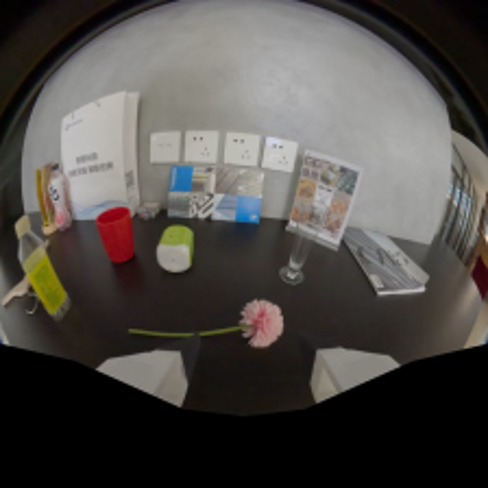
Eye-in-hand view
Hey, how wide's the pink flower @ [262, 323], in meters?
0.050 m
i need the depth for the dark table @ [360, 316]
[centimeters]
26.4 cm
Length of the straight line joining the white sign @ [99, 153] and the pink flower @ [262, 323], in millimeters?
510 mm
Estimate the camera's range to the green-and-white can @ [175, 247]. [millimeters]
282 mm
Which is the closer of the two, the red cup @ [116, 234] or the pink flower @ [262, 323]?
the pink flower
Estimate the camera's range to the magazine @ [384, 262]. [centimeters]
40.2 cm
